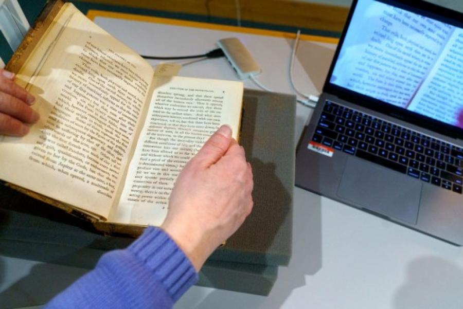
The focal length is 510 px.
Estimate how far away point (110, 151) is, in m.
0.667
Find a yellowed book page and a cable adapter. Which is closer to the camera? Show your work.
Yellowed book page: at (174, 141), depth ≈ 70.1 cm
Cable adapter: at (239, 57), depth ≈ 96.7 cm
Compare the depths: 70.1 < 96.7
Answer: yellowed book page
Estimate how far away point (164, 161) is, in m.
0.686
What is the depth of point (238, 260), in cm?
69.2
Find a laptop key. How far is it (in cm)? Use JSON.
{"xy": [380, 160], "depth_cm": 83.1}
